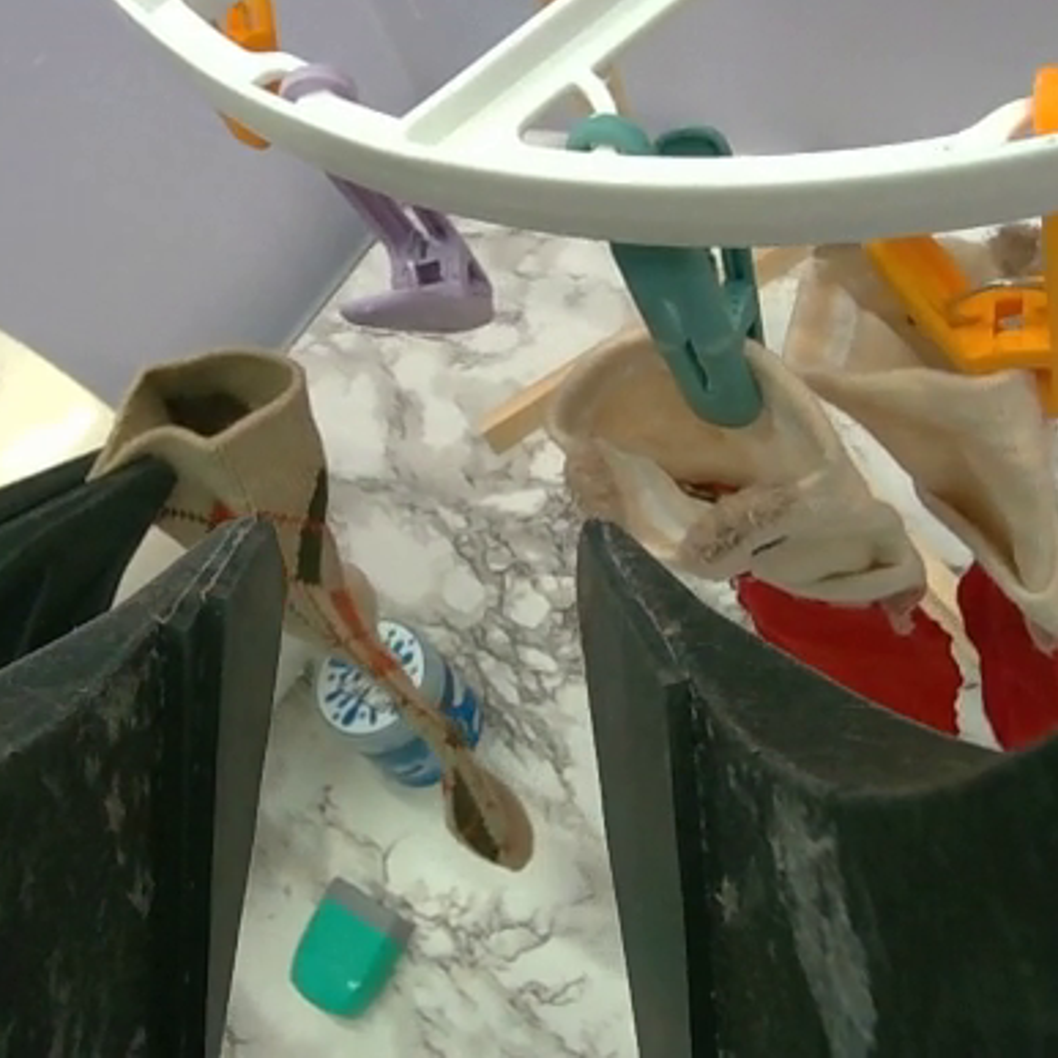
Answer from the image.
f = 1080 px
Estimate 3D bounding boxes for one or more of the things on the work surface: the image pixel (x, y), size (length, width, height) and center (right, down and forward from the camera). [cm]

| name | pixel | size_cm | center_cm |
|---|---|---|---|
| green eraser | [351, 947] | [5.2, 4.1, 2.3] | [-8.4, 20.2, 52.7] |

